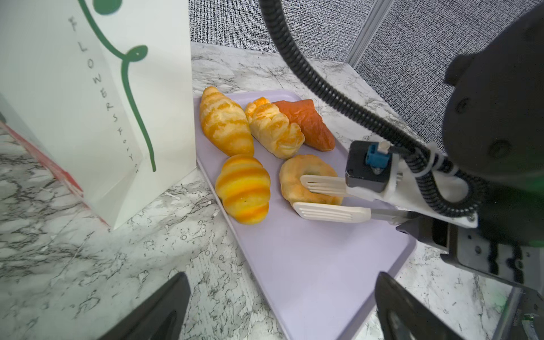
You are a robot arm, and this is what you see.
**Question:** In which lateral direction, left or right, does the doughnut at pixel (x=289, y=182) sit relative to the gripper?
a: left b: right
**Answer:** b

**Question:** Is the doughnut at pixel (x=289, y=182) still farther away than 0.3 metres along the line the tool tip is pointing?
a: Yes b: No
**Answer:** b

